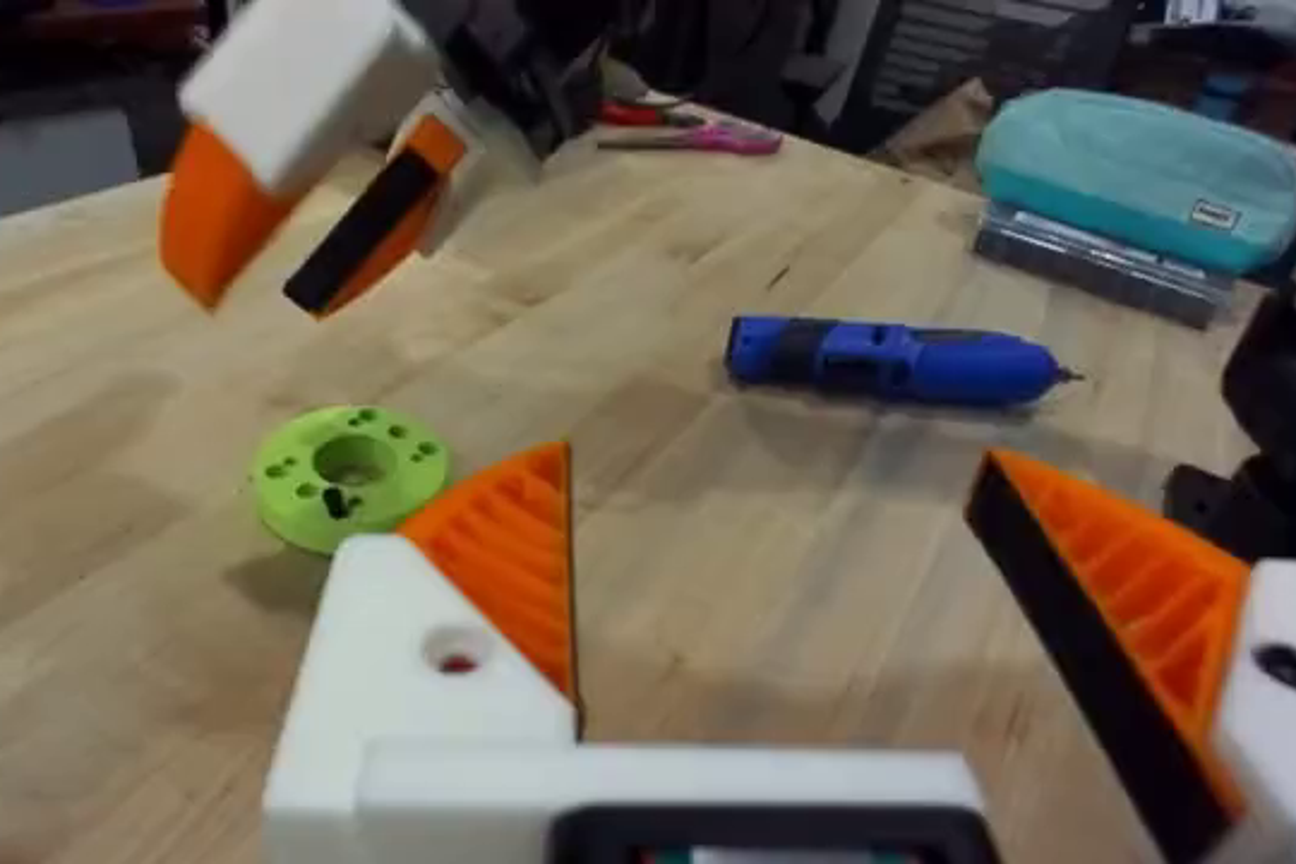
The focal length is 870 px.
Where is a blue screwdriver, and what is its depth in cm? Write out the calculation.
Location: (889, 358)
Edges: (899, 403), (905, 324)
Span in the image = sqrt((905 - 899)**2 + (403 - 324)**2) = 79 px
Physical span ~ 4.8 cm
Distance = focal length * physical span / span in the image = 870 * 4.8 / 79 = 52.9 cm
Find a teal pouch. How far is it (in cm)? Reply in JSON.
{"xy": [1143, 154], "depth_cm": 70.3}
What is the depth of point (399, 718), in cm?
10.5
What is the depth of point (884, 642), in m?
0.384
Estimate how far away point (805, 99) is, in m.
1.539
